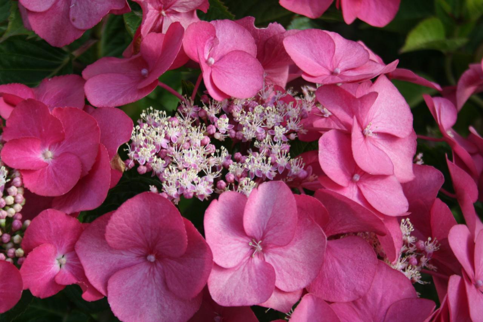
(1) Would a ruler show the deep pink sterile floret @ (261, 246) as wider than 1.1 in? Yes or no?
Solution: Yes
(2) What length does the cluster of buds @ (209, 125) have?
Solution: Approx. 2.8 in
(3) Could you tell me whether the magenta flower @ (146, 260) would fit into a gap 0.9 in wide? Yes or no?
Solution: No
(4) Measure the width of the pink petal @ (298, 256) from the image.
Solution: Approx. 1.1 in
